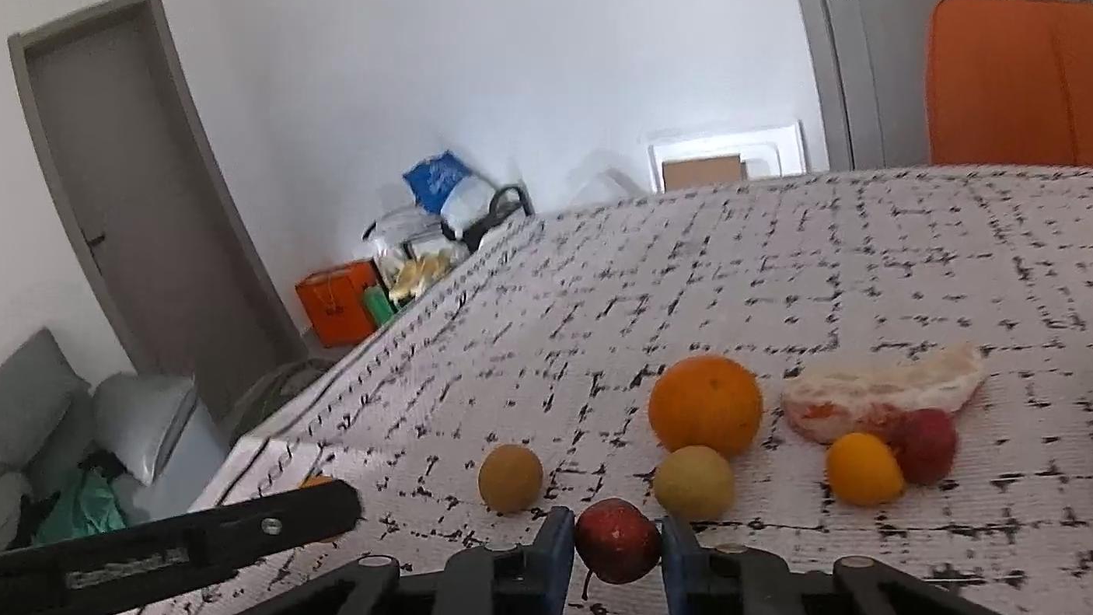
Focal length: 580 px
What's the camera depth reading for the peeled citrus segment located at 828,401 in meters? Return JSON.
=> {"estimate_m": 0.202}
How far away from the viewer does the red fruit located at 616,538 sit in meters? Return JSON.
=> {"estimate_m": 0.123}
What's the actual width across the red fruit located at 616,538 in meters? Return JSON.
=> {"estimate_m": 0.020}
